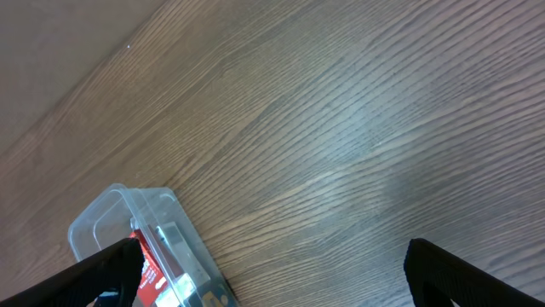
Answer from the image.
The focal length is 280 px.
jaw tips to the red packet at <154, 282> forward along the gripper's pointing direction (centimeters): 19.6
forward end effector travel left to the container at <100, 225> (centimeters): 27.7
the container at <100, 225> lateral position vs fingertips (centimeters; positive means right): -27.3
L/R of the red packet at <154, 282> w.r.t. gripper: left
